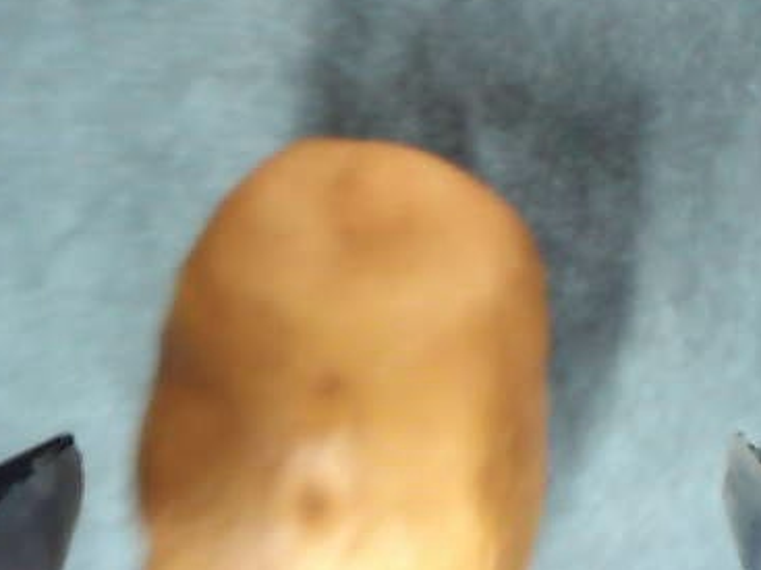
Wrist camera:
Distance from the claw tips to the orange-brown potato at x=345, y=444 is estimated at 1.0 inches.
